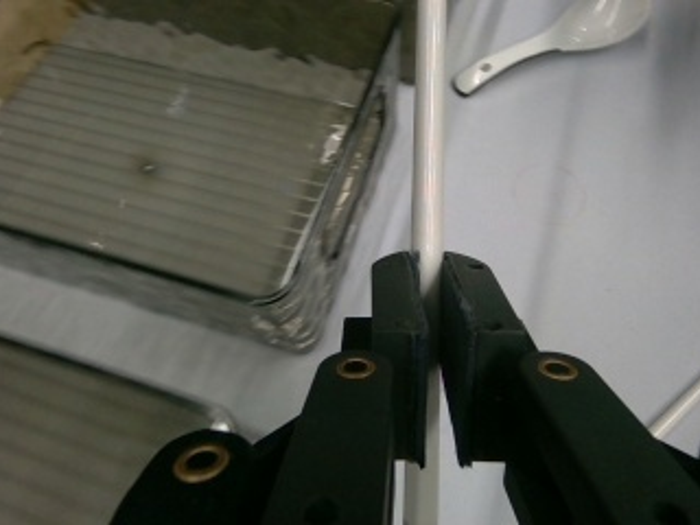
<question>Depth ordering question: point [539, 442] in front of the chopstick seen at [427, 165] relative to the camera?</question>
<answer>yep</answer>
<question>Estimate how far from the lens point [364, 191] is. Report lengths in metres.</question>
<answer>Relative to the camera, point [364, 191] sits at a depth of 0.24 m.</answer>
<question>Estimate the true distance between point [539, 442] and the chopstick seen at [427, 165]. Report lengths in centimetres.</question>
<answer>A straight line from point [539, 442] to the chopstick seen at [427, 165] would be 5 cm long.</answer>
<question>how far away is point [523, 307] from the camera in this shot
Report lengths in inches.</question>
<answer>The camera is separated from point [523, 307] by 9 in.</answer>
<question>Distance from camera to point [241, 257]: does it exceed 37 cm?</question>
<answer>nope</answer>
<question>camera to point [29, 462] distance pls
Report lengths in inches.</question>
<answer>Seen from the camera, point [29, 462] lies at a depth of 9 in.</answer>
